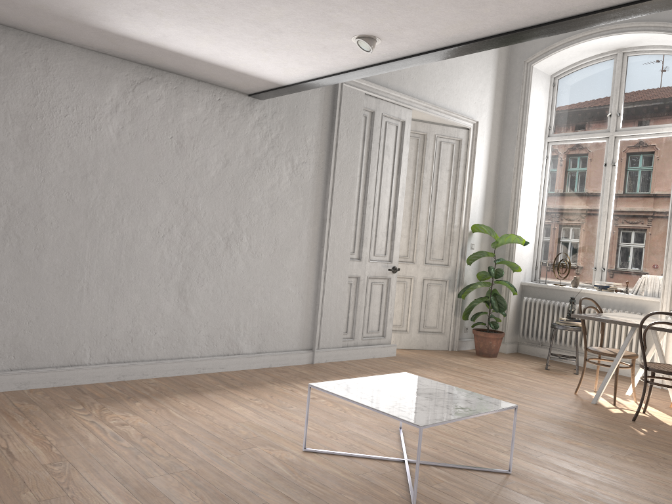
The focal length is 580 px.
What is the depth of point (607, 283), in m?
6.982
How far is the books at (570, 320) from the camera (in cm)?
674.2
